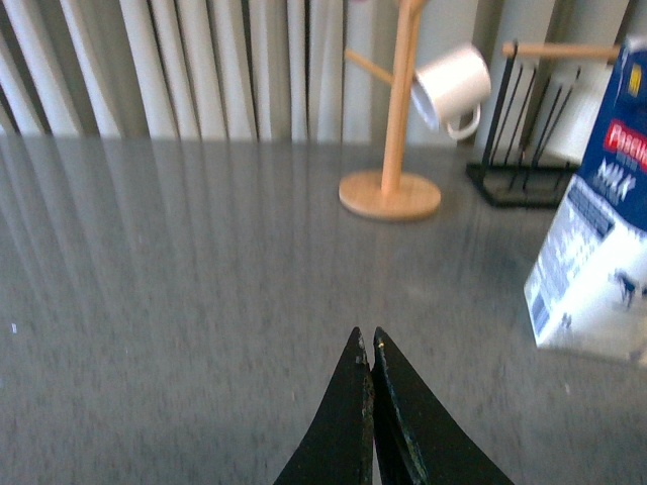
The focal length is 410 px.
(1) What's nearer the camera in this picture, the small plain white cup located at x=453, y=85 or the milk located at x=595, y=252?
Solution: The milk
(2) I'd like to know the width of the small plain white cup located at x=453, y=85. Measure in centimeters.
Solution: 8.7 cm
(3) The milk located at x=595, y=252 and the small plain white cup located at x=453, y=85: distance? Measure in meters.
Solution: 0.246 m
